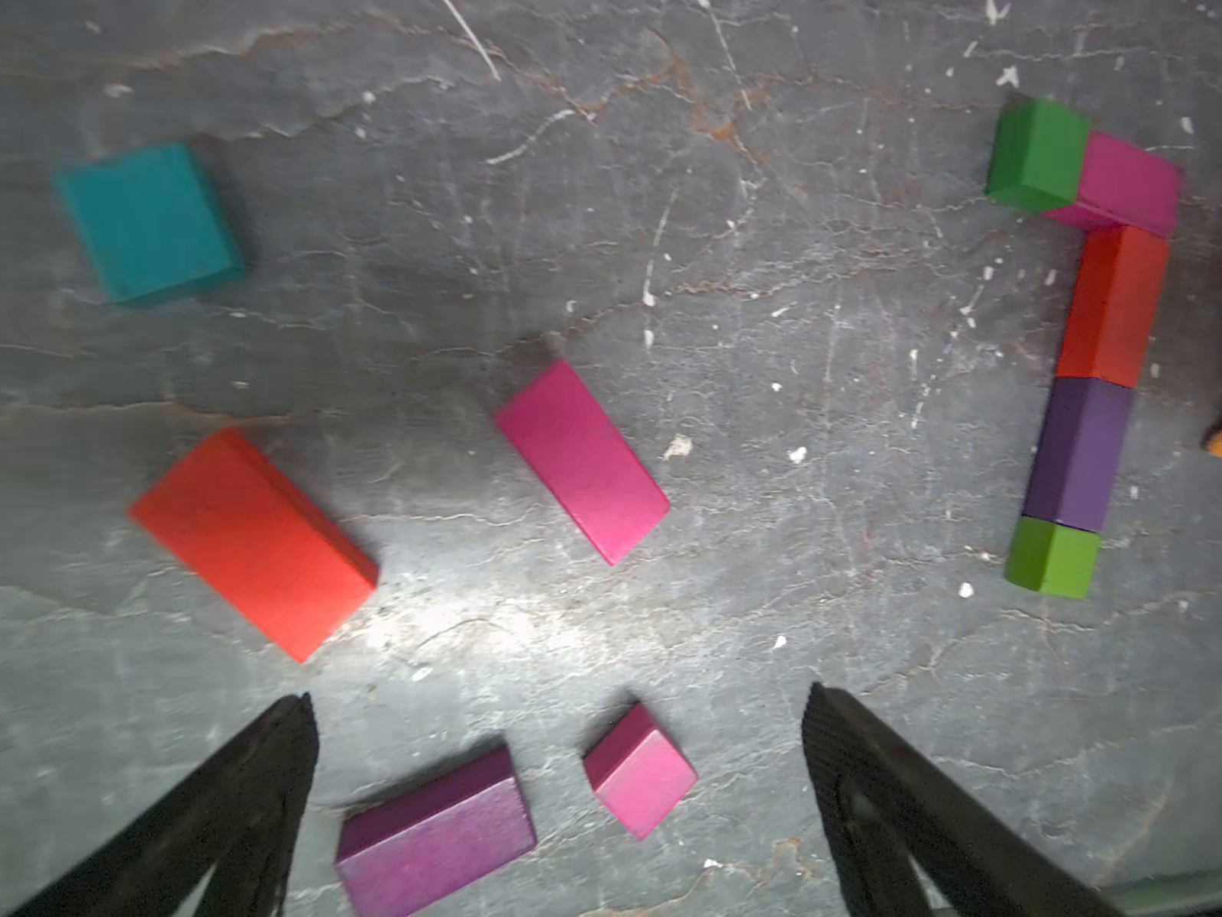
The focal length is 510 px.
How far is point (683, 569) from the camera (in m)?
0.193
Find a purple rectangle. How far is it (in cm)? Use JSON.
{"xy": [437, 832], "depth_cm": 16.5}
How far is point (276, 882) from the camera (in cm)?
8.4
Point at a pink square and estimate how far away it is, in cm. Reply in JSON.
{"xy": [640, 772], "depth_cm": 18.1}
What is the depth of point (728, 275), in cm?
18.4
